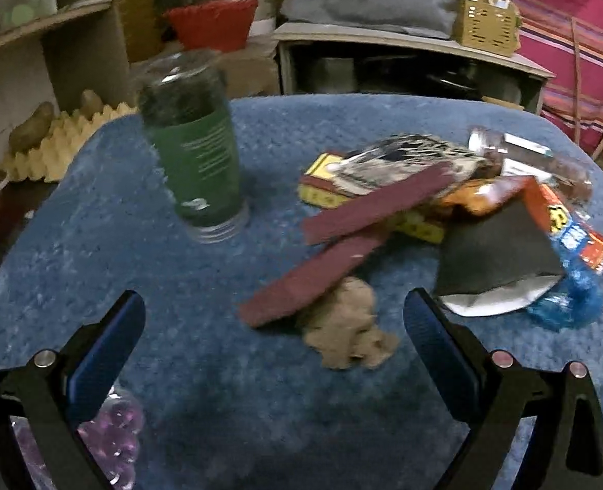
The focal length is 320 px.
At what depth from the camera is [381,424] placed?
5.54 inches

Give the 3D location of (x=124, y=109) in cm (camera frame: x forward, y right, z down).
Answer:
(59.1, -40.2, -30.1)

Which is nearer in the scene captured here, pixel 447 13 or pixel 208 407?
pixel 208 407

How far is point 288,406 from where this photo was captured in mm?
148

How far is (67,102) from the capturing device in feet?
1.962

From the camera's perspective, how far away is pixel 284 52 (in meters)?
0.652

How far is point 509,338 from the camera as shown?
16.6 cm

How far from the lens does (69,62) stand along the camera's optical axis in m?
0.519

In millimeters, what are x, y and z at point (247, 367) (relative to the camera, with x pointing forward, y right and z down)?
(163, -28, 68)

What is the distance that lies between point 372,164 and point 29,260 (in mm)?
307

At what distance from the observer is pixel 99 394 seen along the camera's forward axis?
0.069 m

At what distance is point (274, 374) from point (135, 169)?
0.252m

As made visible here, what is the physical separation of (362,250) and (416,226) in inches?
3.59

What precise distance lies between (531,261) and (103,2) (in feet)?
2.573

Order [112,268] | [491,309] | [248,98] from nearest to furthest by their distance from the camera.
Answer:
[491,309], [112,268], [248,98]

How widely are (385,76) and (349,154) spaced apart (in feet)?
2.407

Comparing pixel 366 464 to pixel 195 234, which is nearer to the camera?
pixel 366 464

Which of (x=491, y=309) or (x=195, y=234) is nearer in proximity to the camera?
(x=491, y=309)

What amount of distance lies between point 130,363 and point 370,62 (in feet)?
3.019

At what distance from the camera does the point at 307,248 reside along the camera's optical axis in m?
0.225

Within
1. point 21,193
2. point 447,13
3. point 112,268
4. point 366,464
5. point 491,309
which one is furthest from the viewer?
point 447,13

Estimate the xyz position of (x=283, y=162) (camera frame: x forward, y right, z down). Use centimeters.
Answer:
(29.6, -1.7, -7.8)

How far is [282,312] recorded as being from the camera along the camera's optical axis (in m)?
0.141
